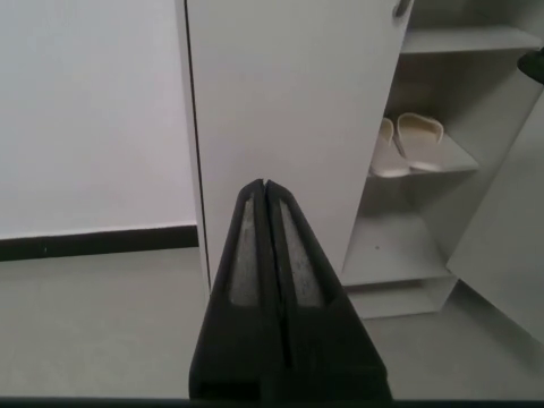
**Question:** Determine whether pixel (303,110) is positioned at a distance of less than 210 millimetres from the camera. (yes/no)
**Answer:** No.

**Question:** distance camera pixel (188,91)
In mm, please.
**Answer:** About 393 millimetres.

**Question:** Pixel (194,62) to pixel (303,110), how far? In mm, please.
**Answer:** About 139 millimetres.

